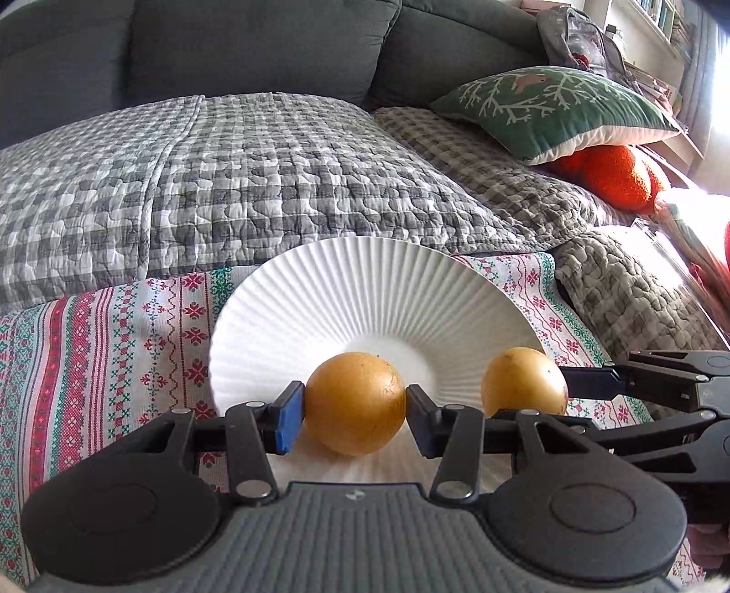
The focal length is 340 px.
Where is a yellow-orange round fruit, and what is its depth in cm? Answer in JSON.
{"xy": [356, 402], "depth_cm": 14.0}
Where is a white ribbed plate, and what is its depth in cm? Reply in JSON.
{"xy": [365, 292], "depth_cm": 25.1}
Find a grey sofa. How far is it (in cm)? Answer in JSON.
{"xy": [274, 50], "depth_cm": 52.3}
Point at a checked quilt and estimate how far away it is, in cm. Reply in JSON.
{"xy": [228, 183], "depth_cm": 27.3}
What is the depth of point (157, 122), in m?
0.41
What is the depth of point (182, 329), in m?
0.21
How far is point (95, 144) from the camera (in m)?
0.32
